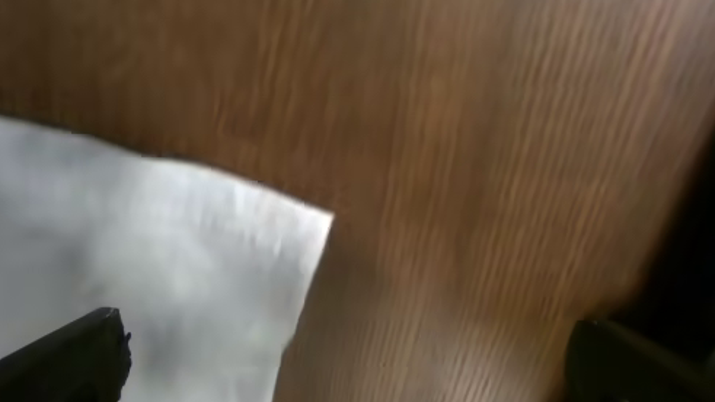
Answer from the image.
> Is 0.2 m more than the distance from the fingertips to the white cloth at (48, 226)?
Yes
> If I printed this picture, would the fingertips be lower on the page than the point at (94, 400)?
No
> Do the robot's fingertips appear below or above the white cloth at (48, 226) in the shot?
Below
